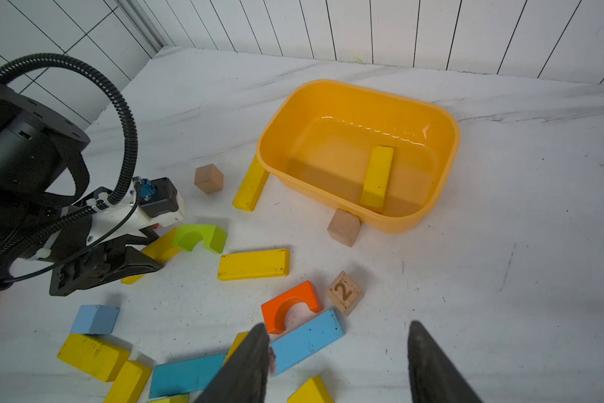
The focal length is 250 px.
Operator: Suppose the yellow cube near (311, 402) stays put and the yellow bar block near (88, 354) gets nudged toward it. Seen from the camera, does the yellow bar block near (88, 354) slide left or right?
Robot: Right
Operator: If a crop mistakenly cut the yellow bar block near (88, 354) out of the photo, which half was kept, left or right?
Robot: Right
